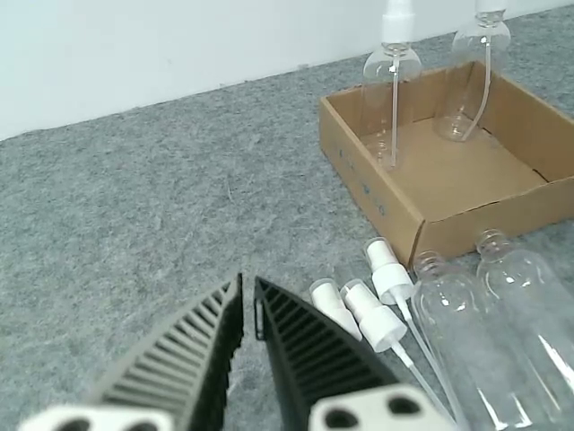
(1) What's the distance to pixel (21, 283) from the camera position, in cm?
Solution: 32.8 cm
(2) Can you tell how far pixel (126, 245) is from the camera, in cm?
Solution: 34.1 cm
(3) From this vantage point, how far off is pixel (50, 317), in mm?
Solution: 302 mm
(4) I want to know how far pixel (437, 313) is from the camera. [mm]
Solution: 265 mm
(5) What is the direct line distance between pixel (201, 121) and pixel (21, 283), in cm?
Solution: 24.0 cm
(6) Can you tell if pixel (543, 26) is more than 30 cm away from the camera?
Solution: yes
